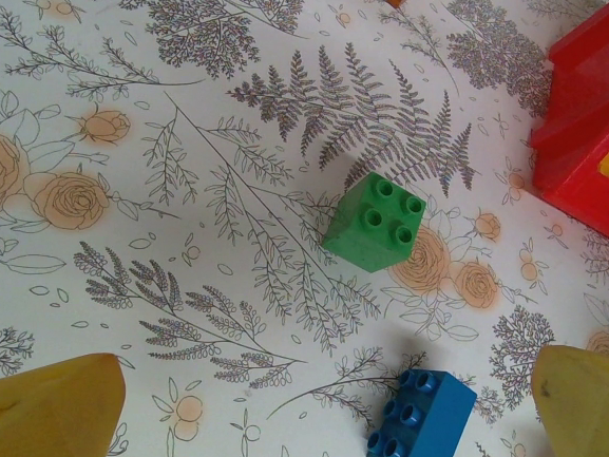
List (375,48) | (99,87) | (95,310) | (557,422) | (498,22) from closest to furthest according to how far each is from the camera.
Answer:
(557,422)
(95,310)
(99,87)
(375,48)
(498,22)

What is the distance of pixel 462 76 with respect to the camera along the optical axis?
28.1 cm

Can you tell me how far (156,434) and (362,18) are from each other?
0.861 feet

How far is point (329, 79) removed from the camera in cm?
24.6

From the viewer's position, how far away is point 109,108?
0.659 feet

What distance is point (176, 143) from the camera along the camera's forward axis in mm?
207

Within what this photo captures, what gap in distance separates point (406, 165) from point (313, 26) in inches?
4.09

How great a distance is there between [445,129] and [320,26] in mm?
103

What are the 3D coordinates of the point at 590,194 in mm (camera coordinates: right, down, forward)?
(168, -20, 233)

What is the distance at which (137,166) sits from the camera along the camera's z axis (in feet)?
0.649

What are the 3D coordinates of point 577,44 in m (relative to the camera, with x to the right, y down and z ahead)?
(0.200, -0.134, 0.288)

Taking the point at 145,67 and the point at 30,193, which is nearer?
the point at 30,193

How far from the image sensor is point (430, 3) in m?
0.291

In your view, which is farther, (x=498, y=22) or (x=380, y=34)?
(x=498, y=22)

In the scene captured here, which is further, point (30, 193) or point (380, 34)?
point (380, 34)

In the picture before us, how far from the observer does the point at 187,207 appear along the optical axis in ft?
0.655

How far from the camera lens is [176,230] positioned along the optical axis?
195mm

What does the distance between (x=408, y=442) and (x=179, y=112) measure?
0.189m

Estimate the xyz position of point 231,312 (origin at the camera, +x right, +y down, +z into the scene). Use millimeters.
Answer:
(-34, 39, 193)

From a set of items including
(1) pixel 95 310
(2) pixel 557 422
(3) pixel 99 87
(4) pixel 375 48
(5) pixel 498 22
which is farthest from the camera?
(5) pixel 498 22

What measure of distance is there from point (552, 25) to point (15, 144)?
0.389 metres

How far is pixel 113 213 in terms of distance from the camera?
189 millimetres

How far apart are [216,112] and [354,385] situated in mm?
156
